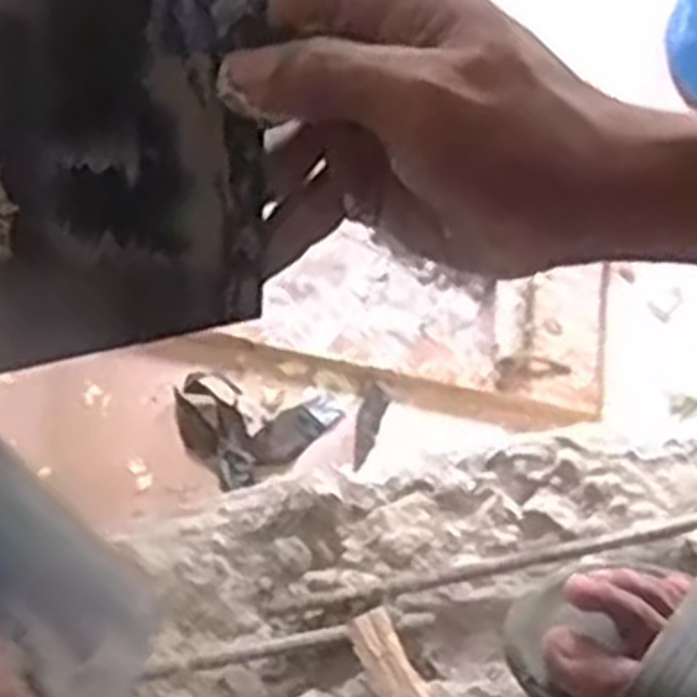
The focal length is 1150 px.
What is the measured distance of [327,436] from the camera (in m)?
1.01

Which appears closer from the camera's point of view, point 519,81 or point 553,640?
point 519,81

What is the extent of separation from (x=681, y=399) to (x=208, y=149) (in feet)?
2.61

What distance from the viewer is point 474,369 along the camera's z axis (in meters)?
1.05

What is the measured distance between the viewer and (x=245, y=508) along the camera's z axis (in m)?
0.68

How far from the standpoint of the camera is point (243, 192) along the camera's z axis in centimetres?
37.0

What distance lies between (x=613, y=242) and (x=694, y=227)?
2.4cm

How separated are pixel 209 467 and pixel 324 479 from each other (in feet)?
1.06

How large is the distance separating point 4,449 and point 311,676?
329 mm

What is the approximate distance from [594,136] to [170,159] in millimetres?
123

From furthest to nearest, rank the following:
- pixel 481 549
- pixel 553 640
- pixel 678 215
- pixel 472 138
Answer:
pixel 481 549 → pixel 553 640 → pixel 678 215 → pixel 472 138

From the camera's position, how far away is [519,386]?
41.51 inches

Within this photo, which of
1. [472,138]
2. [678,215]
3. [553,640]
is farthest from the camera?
[553,640]

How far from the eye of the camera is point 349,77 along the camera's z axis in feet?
1.08

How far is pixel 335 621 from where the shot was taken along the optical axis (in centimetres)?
64.1

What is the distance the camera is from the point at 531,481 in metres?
0.72

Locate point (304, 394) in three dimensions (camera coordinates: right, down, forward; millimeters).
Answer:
(-40, 41, 1035)

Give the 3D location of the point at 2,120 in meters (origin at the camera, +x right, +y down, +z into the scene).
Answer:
(-0.102, -0.067, 0.339)

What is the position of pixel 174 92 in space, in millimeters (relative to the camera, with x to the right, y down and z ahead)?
(-53, -76, 351)

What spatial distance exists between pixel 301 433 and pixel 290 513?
0.34 meters

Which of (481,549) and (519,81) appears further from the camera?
(481,549)

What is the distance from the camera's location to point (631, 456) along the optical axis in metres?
0.74

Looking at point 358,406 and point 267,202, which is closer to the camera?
point 267,202
